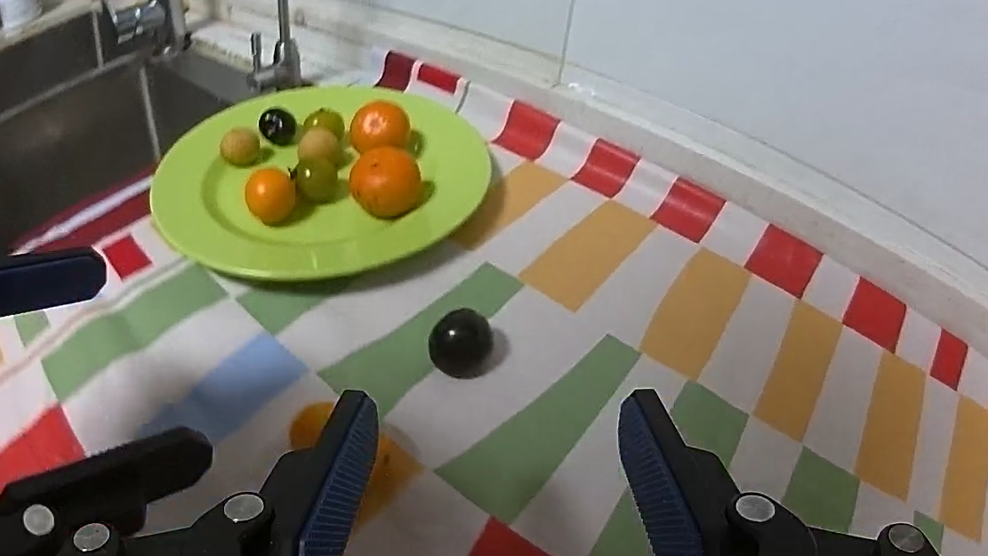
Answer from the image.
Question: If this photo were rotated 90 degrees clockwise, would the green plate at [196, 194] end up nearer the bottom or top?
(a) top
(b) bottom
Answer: (a) top

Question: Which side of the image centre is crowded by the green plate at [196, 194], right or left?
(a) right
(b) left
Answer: (b) left

